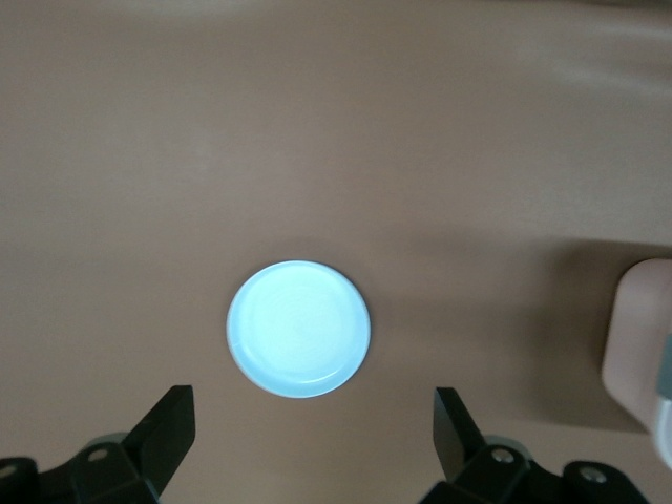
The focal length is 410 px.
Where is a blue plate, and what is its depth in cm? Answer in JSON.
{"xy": [299, 329], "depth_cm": 54.7}
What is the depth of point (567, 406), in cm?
55.2
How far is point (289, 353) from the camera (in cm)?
55.2
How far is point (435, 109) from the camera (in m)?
0.512
